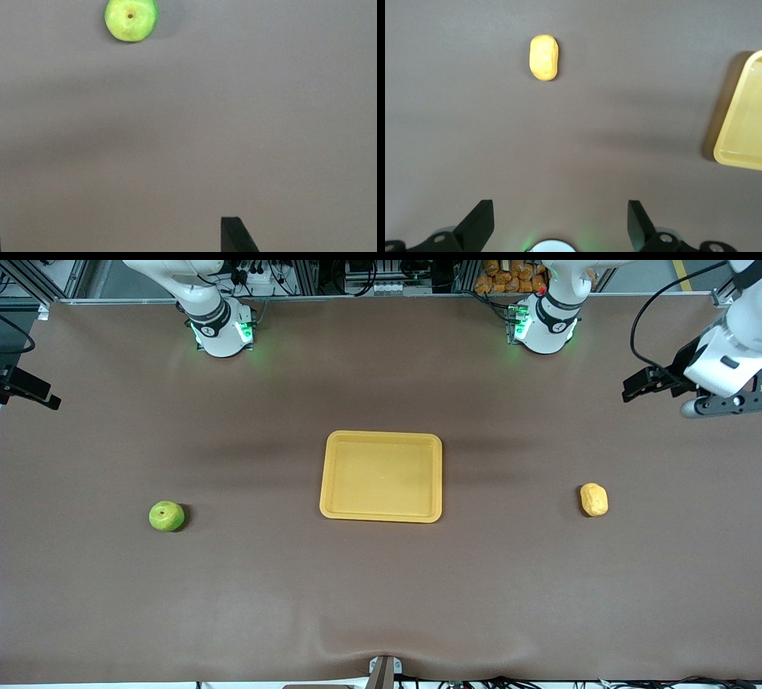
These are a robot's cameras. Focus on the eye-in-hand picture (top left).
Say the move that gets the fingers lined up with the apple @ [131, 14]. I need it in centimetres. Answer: The end effector points straight at the apple @ [131, 14] after shifting 0.9 cm right and 12.1 cm up.
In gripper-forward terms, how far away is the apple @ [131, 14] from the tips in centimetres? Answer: Along the tool axis, the apple @ [131, 14] sits beyond the tool tip by 39.7 cm.
